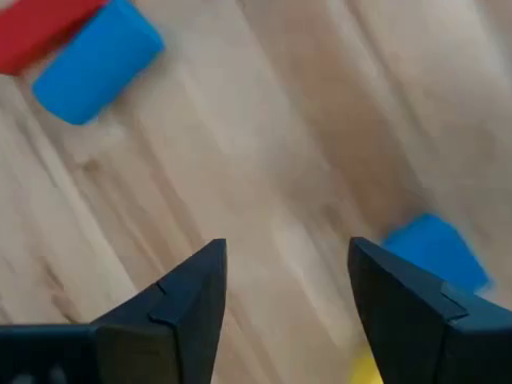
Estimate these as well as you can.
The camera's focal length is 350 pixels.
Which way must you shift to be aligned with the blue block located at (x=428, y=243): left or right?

It's right for the blue block located at (x=428, y=243).

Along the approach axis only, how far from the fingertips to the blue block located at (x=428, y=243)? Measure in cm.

Around 3.7 cm forward.

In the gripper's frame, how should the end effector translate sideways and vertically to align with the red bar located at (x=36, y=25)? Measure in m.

Shift 0.126 m to the left and 0.075 m up.

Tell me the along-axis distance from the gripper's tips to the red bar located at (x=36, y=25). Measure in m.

It's 0.102 m.

